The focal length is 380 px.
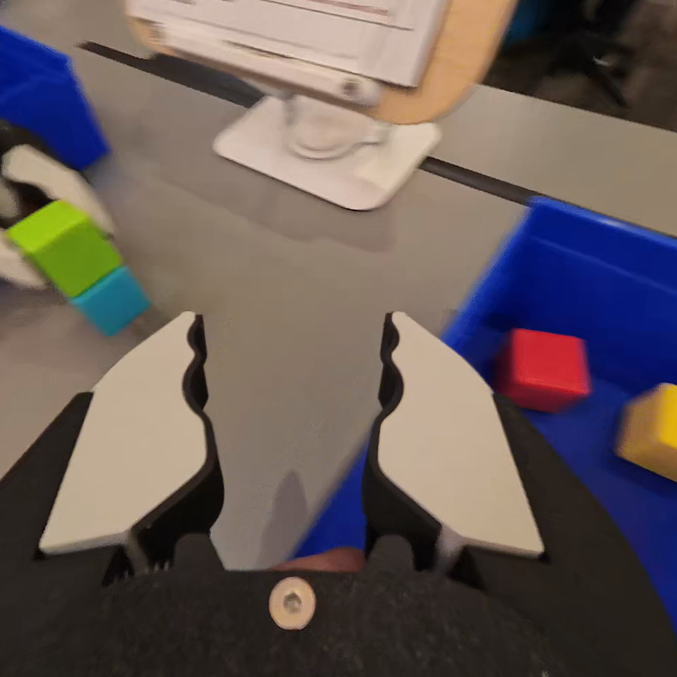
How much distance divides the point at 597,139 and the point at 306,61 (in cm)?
33.8

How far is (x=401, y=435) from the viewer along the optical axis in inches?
3.16

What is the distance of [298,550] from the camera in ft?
0.54

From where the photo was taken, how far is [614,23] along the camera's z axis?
1566 mm

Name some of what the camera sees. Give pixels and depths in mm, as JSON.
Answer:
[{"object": "green cube", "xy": [63, 248], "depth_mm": 212}, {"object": "red cube", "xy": [543, 369], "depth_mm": 256}, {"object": "blue bin", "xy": [489, 282], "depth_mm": 227}, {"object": "white stand", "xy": [329, 165], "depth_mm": 425}, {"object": "wooden board", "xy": [480, 39], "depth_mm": 244}, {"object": "tabletop", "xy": [285, 257], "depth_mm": 364}]

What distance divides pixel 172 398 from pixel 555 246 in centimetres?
26.4

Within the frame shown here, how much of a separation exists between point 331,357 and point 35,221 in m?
0.22

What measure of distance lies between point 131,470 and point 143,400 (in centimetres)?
1.9

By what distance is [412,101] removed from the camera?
27.2 cm

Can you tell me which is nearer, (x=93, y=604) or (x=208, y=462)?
(x=93, y=604)

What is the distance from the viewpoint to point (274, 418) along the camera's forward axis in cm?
28.4

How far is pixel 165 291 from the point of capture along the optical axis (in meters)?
0.34

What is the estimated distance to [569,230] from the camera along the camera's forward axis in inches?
10.00

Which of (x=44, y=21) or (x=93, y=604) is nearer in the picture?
(x=93, y=604)

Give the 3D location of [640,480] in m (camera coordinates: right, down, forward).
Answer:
(0.191, 0.092, 0.266)

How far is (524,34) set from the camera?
168.4 centimetres

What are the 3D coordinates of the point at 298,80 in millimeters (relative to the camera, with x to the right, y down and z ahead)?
(-31, -189, 277)

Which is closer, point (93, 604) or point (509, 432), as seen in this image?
point (93, 604)
